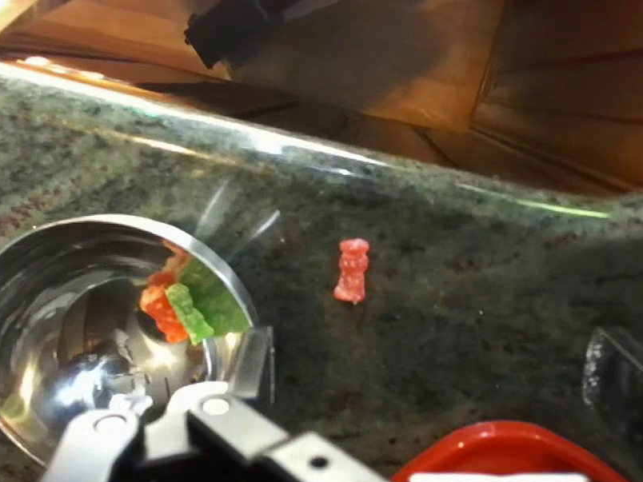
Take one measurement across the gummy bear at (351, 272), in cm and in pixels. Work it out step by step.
Physical size ~ 3.0 cm
Edges: (348, 302), (355, 238)
Size in pixels = sqrt((355 - 348)**2 + (302 - 238)**2) = 64 px
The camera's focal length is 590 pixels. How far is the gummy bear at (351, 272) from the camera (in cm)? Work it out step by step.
Depth = focal length * physical size / size in pixels = 590 * 3.0 / 64 = 27.7 cm
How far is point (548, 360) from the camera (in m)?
0.28
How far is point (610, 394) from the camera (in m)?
0.15
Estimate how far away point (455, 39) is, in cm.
104.3
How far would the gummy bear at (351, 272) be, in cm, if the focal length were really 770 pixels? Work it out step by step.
Depth = focal length * physical size / size in pixels = 770 * 3.0 / 64 = 36.1 cm
